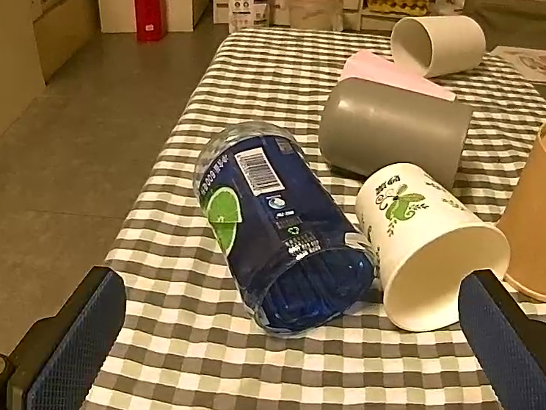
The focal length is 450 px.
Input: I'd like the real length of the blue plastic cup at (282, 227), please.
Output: 12.2 centimetres
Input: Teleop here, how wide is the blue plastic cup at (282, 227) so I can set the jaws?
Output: 6.0 centimetres
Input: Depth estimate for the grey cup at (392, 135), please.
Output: 29.9 centimetres
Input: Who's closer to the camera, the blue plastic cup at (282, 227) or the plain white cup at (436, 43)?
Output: the blue plastic cup
